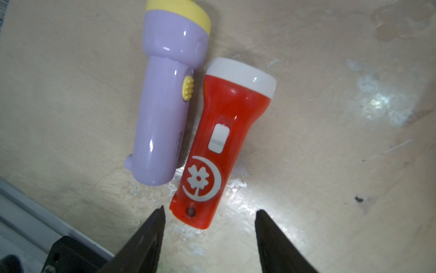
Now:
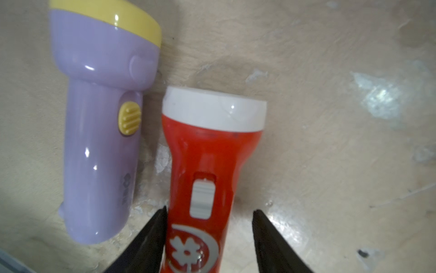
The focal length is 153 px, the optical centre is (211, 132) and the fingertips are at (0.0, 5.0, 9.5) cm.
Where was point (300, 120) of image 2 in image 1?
[308, 94]
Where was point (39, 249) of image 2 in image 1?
[87, 211]
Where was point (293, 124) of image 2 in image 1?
[303, 97]
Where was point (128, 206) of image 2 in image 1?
[177, 161]
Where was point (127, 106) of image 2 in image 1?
[188, 78]
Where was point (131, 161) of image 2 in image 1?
[184, 123]
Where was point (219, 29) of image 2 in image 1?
[248, 28]
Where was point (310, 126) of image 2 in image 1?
[315, 99]
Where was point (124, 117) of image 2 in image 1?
[186, 85]
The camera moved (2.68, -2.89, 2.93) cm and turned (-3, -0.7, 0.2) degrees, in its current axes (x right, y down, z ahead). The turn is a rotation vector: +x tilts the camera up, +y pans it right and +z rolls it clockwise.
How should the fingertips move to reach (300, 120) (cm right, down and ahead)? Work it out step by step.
In image 1: (308, 94)
Lens distortion: small
Corrected for the turn = (308, 94) rotated by (3, 0.7, -0.2) degrees = (312, 85)
Shift in y = 85 - 120 = -35 px
Pixels from centre = 85 - 132 = -47 px
Depth = (focal length * move down - pixels from centre * move ahead) / shift = (153 * (-2.89) - (-47) * 2.93) / (-35) = (-442.17 - (-137.71)) / (-35) = -304.46 / (-35) = 8.7 cm
Right of the camera = (x - centre x) * depth / focal length = (300 - 211) * 8.7 / 153 = 5.1 cm
Down from the camera = (y - centre y) * depth / focal length = (120 - 132) * 8.7 / 153 = -0.7 cm
From the fingertips = (right, down, depth) - fingertips = (5.1, -0.7, 8.7) - (0.0, 5.0, 9.5) = (5.1, -5.7, -0.8) cm
Would the fingertips close on that exact spot? no
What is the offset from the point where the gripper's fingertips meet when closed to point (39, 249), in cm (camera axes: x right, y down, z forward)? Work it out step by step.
In image 1: (87, 211)
Lens distortion: small
Corrected for the turn = (87, 211) rotated by (3, 0.7, -0.2) degrees = (93, 201)
Shift in x = 93 - 39 = 54 px
Pixels from centre = 93 - 211 = -118 px
Depth = (focal length * move right - pixels from centre * move ahead) / shift = (153 * 2.68 - (-118) * 2.93) / 54 = (410.04 - (-345.74)) / 54 = 755.78 / 54 = 14.0 cm
Right of the camera ~ -15.9 cm
Down from the camera ~ 10.1 cm
From the fingertips = (right, down, depth) - fingertips = (-15.9, 10.1, 14.0) - (0.0, 5.0, 9.5) = (-15.9, 5.1, 4.5) cm
Would the fingertips close on that exact spot? no
